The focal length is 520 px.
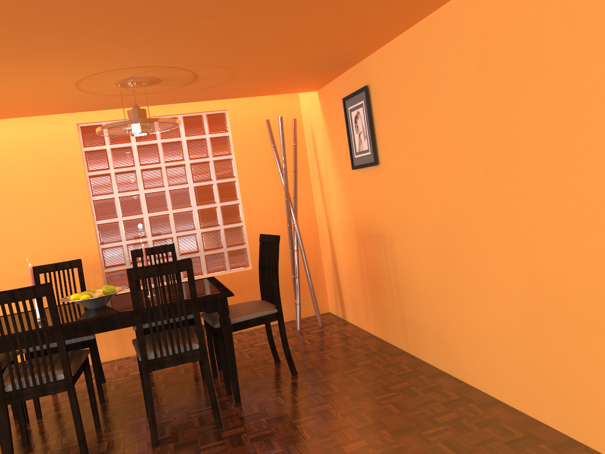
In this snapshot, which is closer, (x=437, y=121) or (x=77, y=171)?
(x=437, y=121)

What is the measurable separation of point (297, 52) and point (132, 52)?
816 mm

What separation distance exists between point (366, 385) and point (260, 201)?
6.15 ft

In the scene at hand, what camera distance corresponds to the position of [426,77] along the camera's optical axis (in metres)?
2.43

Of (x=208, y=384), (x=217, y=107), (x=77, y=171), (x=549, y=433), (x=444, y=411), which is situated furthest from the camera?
(x=217, y=107)

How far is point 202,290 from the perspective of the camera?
2.79 meters

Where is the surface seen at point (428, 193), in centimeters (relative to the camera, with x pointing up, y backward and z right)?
(16, -257, 62)

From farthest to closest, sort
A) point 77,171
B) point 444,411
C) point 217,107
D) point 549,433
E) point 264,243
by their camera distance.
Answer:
1. point 217,107
2. point 77,171
3. point 264,243
4. point 444,411
5. point 549,433

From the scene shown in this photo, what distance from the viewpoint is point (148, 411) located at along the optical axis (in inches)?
91.8

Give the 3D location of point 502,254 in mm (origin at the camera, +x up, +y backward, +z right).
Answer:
(-111, -2111, 806)

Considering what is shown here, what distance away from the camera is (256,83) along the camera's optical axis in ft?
10.5

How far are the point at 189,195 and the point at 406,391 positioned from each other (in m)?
2.23

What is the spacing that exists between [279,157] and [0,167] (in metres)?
1.97

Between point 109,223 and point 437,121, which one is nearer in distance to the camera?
point 437,121

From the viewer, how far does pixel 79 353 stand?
8.24 feet

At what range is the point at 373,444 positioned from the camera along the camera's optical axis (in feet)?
6.76

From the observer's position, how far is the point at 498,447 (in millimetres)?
1909

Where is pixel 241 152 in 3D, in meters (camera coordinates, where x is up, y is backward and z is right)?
(0.57, -4.06, -0.47)

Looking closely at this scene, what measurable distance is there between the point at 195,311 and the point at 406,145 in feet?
4.39

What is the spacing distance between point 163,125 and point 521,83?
5.77 feet

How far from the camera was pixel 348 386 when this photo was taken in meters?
2.68

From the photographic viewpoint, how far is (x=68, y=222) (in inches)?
146

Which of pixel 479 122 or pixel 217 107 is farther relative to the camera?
pixel 217 107
